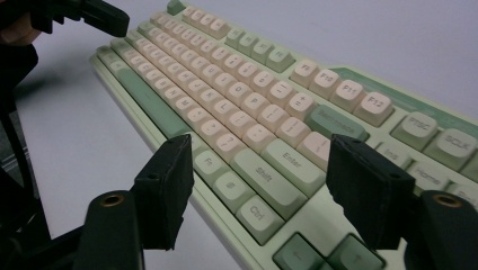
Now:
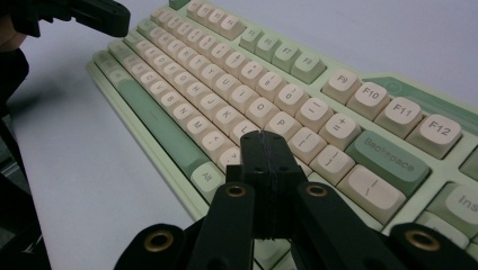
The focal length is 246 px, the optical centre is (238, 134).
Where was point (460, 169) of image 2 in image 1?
[391, 134]
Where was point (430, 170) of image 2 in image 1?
[368, 135]
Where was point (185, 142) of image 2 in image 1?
[173, 116]
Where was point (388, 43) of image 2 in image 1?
[352, 48]
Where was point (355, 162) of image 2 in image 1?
[311, 129]
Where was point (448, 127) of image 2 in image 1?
[381, 101]
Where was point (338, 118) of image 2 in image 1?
[299, 96]
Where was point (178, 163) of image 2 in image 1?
[165, 132]
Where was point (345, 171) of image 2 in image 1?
[303, 136]
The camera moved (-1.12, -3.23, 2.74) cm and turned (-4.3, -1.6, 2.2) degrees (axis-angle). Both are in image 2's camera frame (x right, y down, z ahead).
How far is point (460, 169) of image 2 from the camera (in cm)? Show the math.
Match in image 1: (391, 134)
Lens distortion: small
Corrected for the turn = (391, 134) rotated by (4.3, 1.6, -2.2) degrees = (401, 109)
Disparity in y = 109 - 169 = -60 px
Pixels from centre = 109 - 134 = -25 px
Depth = (focal length * move down - pixels from centre * move ahead) / disparity = (246 * (-3.23) - (-25) * 2.74) / (-60) = (-794.58 - (-68.5)) / (-60) = -726.08 / (-60) = 12.1 cm
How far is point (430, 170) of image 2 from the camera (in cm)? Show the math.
Match in image 1: (368, 135)
Lens distortion: small
Corrected for the turn = (368, 135) rotated by (4.3, 1.6, -2.2) degrees = (377, 111)
Disparity in y = 111 - 170 = -59 px
Pixels from centre = 111 - 134 = -23 px
Depth = (focal length * move down - pixels from centre * move ahead) / disparity = (246 * (-3.23) - (-23) * 2.74) / (-59) = (-794.58 - (-63.02)) / (-59) = -731.56 / (-59) = 12.4 cm
